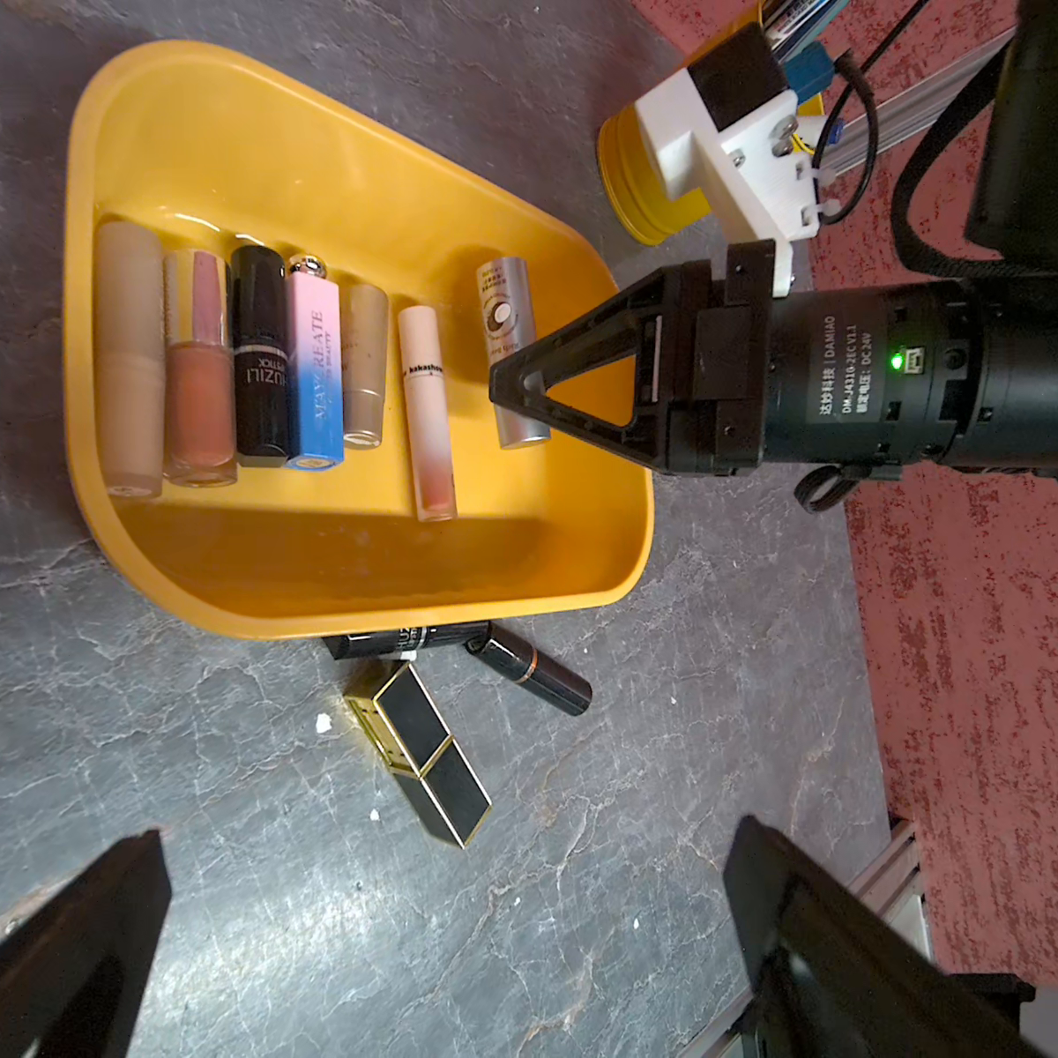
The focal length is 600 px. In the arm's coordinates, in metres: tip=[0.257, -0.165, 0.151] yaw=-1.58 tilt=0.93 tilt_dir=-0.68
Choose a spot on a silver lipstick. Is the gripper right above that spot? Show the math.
Silver lipstick: pixel (506, 312)
Spot straight below the gripper: (179, 756)
Offset right in the image ≈ 0.101 m
Offset up in the image ≈ 0.166 m
Image right, in the arm's axes = (cos(yaw), sin(yaw)) = (cos(-1.58), sin(-1.58)) = (-0.009, -1.000)
Image up, in the arm's axes = (-sin(yaw), cos(yaw)) = (1.000, -0.009)
Move = offset right × image right + offset up × image up = 0.101 × (-0.009, -1.000) + 0.166 × (1.000, -0.009) = (0.165, -0.102) m
Goal = tip + move = (0.257, -0.165) + (0.165, -0.102) = (0.422, -0.267) m
Distance to move = √(0.165² + (-0.102)²) = 0.194 m
Lined up (within 0.02 m)? 0.194 ≥ 0.02, so no
